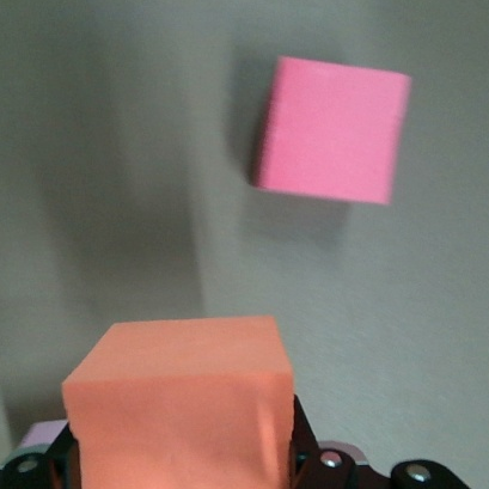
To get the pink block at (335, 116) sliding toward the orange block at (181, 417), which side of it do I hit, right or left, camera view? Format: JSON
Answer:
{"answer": "right"}
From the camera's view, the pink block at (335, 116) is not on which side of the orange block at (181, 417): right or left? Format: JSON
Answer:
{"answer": "left"}
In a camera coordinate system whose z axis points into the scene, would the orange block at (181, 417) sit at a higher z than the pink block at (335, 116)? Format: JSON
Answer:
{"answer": "no"}
